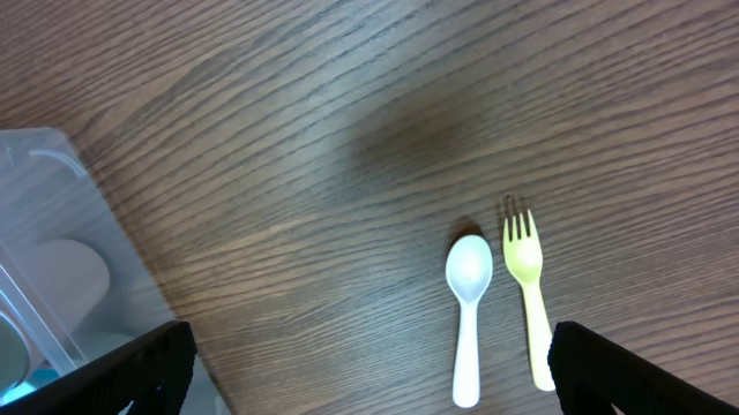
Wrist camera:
- farther from lens, pixel (442, 232) or pixel (606, 374): Pixel (442, 232).
- pixel (176, 74) range from camera: 24.2cm.
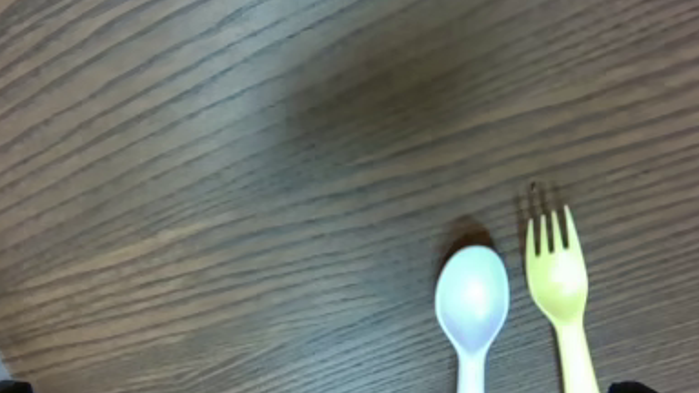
- pixel (108, 191) range from camera: 26.2cm.
